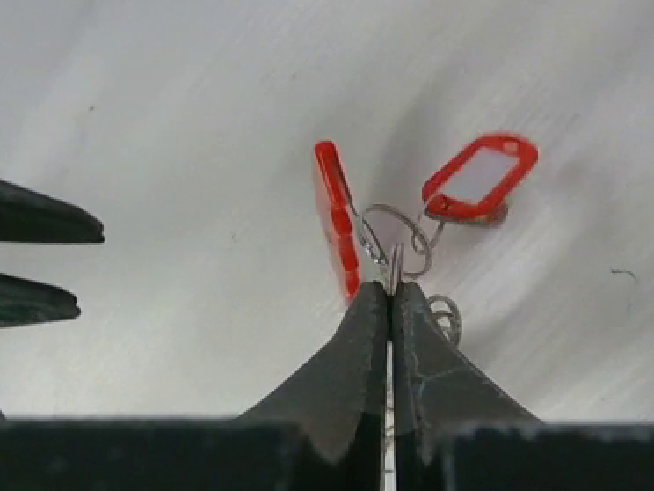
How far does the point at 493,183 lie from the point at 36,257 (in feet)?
0.88

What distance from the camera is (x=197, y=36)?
0.34 metres

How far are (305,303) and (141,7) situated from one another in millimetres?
178

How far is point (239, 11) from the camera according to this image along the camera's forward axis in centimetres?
32.9

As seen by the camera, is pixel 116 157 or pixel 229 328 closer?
pixel 229 328

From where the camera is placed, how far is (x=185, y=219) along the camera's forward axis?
0.35 m

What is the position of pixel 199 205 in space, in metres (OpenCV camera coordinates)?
(-0.061, -0.020, 0.344)

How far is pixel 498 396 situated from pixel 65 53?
0.37 meters

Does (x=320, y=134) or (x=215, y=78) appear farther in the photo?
(x=215, y=78)

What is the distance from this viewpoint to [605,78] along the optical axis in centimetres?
24.4

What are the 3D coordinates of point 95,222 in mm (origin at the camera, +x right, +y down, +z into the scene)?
(-59, -6, 184)

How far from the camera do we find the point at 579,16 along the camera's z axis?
0.25 meters

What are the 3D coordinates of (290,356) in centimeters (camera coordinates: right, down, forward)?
(-1.6, 5.0, 32.0)

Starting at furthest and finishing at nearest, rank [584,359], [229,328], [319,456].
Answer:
1. [229,328]
2. [584,359]
3. [319,456]

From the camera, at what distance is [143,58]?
360mm

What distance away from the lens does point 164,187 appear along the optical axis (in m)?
0.35

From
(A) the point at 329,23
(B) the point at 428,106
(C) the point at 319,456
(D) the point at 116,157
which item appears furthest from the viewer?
(D) the point at 116,157

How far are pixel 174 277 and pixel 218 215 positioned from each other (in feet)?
0.14

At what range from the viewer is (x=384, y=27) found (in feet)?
0.95

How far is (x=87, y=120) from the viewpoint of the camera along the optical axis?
0.38 metres

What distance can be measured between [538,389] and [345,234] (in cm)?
10.3

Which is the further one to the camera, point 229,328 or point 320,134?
point 229,328

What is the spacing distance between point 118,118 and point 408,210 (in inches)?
6.82
